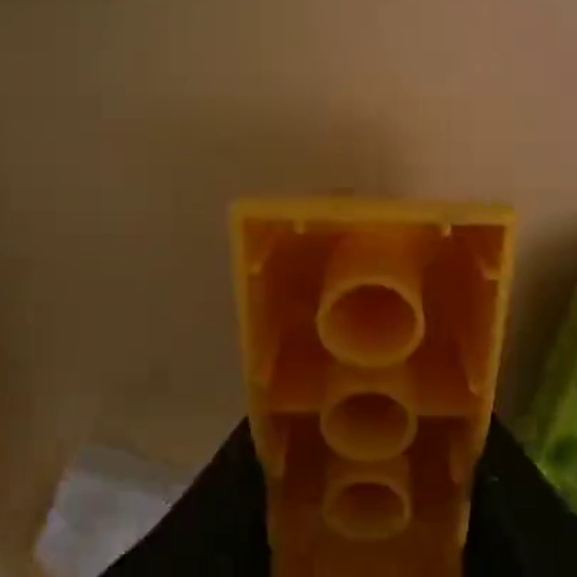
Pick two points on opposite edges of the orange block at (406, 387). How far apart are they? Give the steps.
True span ≈ 3.2 cm
Endpoints: (248, 387), (494, 387)
Span in the image = 494 - 248 = 246 px
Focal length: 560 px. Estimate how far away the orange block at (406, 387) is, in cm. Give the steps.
Depth = focal length * true span / span in the image = 560 * 3.2 / 246 = 7.3 cm
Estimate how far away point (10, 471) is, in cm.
13.2
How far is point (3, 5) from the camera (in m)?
0.088
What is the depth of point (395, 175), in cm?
10.1
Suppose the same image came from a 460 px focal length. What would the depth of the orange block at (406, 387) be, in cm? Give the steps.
Depth = focal length * true span / span in the image = 460 * 3.2 / 246 = 6.0 cm
